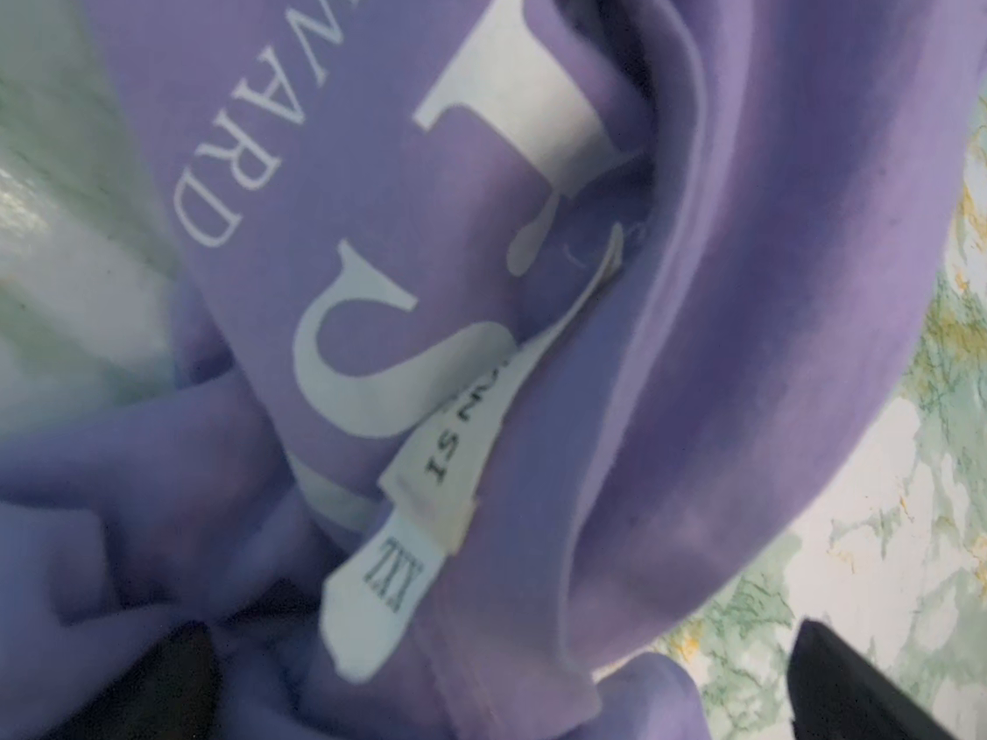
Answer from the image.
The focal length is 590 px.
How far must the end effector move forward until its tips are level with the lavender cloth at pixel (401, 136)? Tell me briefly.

Roughly 0.009 meters.

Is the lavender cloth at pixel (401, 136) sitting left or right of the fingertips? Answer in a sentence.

It's left for the lavender cloth at pixel (401, 136).

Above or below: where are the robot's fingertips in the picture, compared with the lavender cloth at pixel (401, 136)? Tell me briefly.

The robot's fingertips appear below the lavender cloth at pixel (401, 136) in the picture.

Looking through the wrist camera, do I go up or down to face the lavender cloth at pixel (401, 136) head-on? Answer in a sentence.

Shift up.

